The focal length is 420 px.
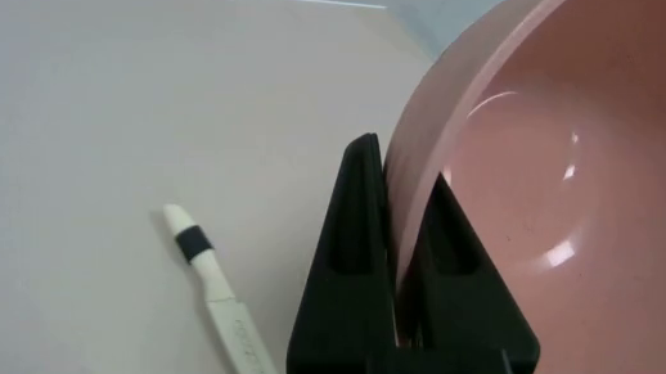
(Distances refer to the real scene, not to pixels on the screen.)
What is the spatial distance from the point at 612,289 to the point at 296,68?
522mm

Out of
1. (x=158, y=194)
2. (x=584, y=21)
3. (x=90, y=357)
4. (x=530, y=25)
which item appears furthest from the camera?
(x=158, y=194)

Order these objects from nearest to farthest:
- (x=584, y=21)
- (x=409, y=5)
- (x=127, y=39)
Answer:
(x=584, y=21)
(x=127, y=39)
(x=409, y=5)

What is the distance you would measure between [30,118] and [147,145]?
3.85 inches

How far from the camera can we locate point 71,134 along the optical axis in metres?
0.401

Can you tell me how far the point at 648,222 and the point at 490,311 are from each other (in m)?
0.129

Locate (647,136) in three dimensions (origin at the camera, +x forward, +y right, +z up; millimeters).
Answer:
(150, 117, 19)

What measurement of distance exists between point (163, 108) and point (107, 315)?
0.229 m

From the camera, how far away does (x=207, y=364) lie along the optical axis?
12.78 inches

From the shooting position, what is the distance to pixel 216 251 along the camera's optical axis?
38.3 cm

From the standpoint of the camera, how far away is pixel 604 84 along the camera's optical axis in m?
0.144

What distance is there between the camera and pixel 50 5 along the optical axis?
0.493 meters

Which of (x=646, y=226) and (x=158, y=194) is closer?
(x=646, y=226)

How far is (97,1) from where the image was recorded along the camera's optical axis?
52.6 centimetres

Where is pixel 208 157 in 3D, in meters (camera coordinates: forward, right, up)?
(0.446, -0.128, 0.031)

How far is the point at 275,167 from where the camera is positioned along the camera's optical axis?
47.2 cm

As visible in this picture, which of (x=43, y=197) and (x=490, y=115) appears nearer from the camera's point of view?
(x=490, y=115)

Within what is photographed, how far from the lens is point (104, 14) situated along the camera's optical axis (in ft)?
1.703

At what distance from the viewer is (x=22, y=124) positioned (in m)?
0.388

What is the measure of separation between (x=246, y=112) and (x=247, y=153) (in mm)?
67

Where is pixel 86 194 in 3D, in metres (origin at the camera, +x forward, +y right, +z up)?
(0.371, -0.209, -0.006)

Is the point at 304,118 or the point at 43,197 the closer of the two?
the point at 43,197

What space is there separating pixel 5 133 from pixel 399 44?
2.046 feet
